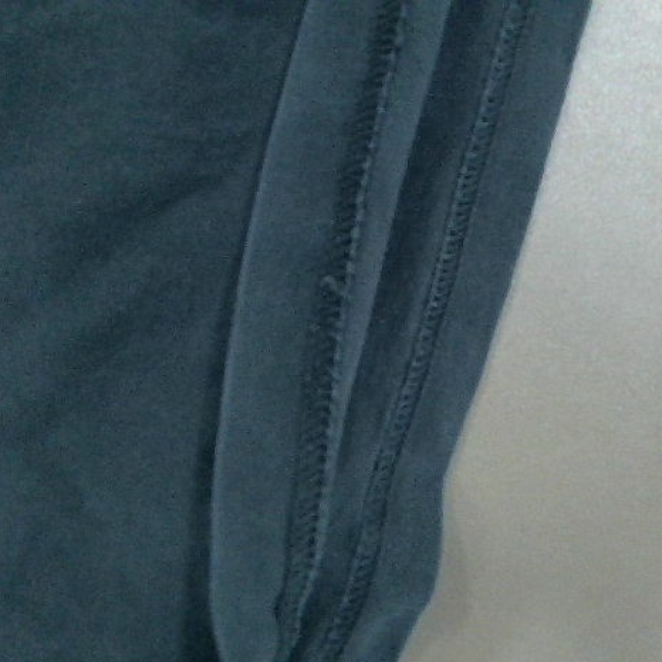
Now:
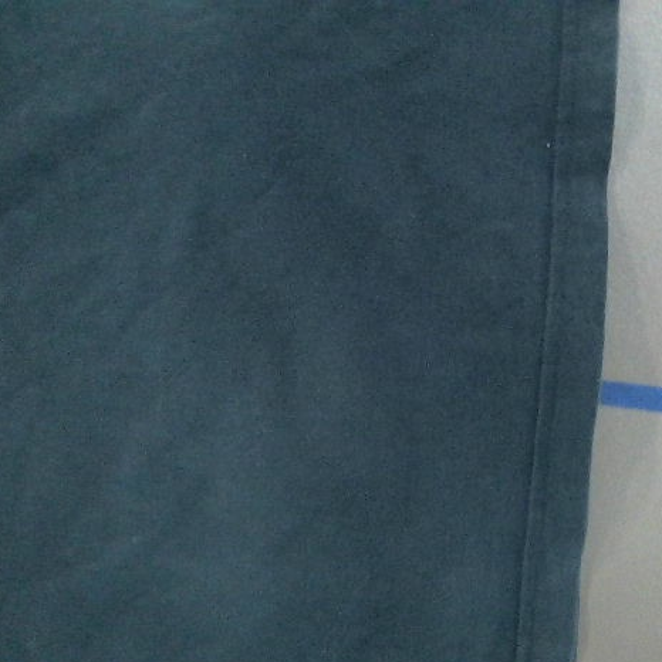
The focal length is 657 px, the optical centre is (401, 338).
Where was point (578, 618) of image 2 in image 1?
[518, 251]
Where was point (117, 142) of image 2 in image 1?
out of view
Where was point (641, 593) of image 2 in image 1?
[618, 230]
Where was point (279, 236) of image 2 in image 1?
out of view
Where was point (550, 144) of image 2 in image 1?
out of view
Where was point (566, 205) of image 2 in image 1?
out of view
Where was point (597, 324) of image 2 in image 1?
out of view
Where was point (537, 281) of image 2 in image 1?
out of view
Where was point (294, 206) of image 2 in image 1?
out of view
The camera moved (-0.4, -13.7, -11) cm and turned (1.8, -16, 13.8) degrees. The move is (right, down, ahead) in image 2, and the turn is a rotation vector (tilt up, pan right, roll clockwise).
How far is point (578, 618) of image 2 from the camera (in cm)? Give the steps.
Same point in image 1: (518, 251)
Lens distortion: small
Corrected for the turn = (518, 251) rotated by (-1.8, 16, -13.8) degrees = (695, 214)
Parallax in y = 214 - 618 = -404 px
Pixels from centre = 214 - 338 = -124 px
Depth = (focal length * move down - pixels from centre * move ahead) / parallax = (657 * (-13.7) - (-124) * (-11)) / (-404) = (-9000.9 - 1364) / (-404) = -10364.9 / (-404) = 25.7 cm
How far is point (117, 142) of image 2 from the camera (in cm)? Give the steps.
Same point in image 1: out of view, so can't triangulate
Estimated depth ~ 28.0 cm
